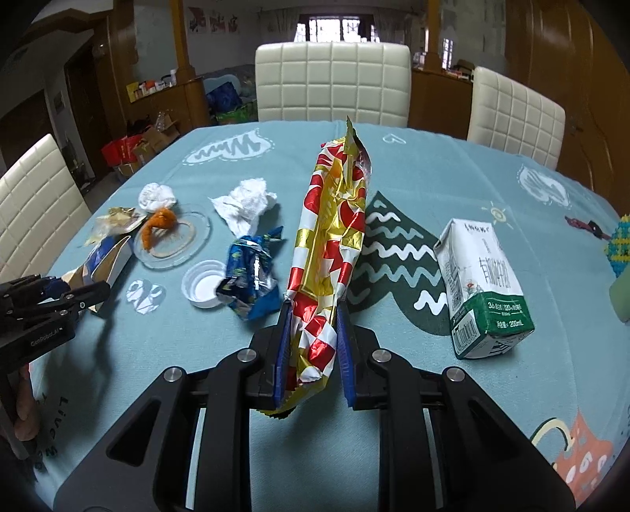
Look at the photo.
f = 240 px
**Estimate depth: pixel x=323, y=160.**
It's 17.1cm away.

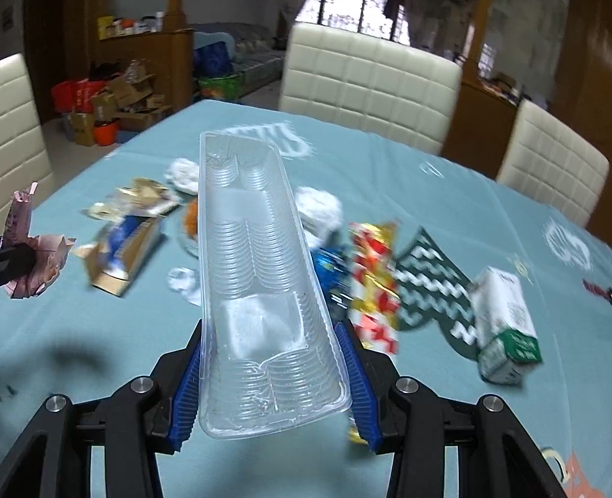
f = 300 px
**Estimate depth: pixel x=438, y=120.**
It's 59.3cm away.

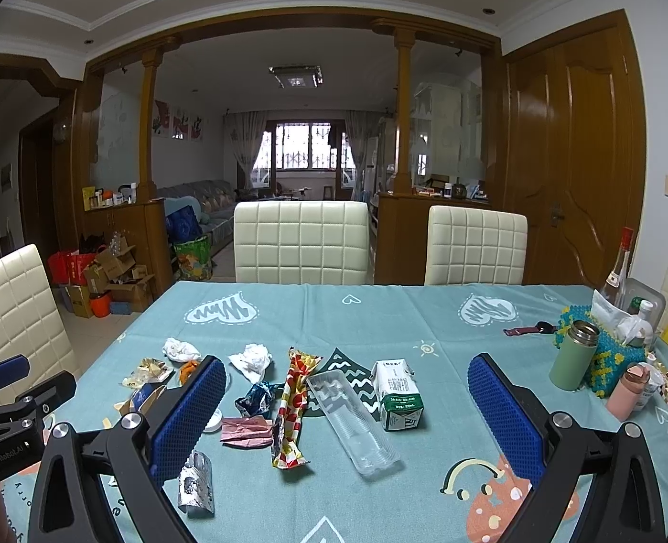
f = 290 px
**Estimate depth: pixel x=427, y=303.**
It's 66.3cm away.

